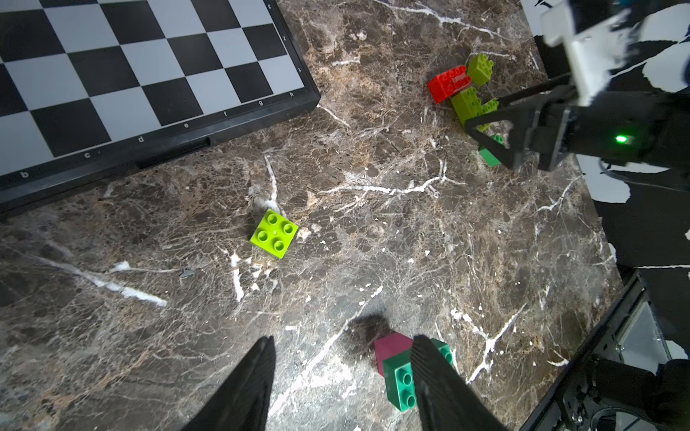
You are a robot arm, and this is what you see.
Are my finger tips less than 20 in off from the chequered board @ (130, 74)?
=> yes
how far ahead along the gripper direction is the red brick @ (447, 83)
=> 32.1 cm
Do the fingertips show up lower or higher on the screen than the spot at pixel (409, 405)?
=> higher
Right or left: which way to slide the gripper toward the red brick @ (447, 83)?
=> right
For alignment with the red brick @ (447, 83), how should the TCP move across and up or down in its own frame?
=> 15.5 cm right, 8.2 cm up
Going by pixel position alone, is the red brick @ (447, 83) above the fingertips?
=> yes
